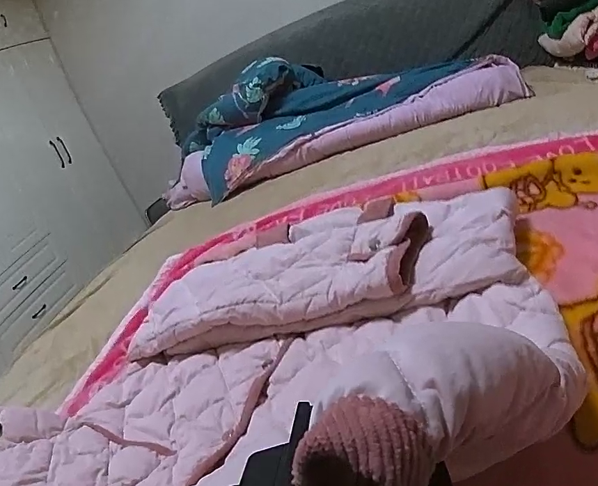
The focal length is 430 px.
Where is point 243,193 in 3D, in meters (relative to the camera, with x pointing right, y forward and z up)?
(-0.205, 1.562, 0.183)

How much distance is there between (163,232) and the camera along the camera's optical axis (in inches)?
64.21

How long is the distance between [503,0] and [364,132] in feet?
3.702

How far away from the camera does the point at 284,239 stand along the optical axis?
676 mm

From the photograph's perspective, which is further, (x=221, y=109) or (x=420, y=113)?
(x=221, y=109)

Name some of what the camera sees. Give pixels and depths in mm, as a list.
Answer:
- jacket (238, 356): 452 mm

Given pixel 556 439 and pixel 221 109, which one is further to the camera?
pixel 221 109

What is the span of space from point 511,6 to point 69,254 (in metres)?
2.825

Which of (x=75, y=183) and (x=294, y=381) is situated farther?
(x=75, y=183)

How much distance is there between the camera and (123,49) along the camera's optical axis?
252.9cm

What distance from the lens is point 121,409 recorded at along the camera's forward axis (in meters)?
0.463

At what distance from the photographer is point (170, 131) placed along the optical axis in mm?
2722

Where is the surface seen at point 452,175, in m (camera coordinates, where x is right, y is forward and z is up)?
(0.277, 0.742, 0.131)

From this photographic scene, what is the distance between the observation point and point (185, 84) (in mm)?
2399

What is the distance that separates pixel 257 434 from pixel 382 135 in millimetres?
1185

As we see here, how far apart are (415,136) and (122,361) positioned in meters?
1.000

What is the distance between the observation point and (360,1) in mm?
1964

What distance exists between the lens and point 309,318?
429 millimetres
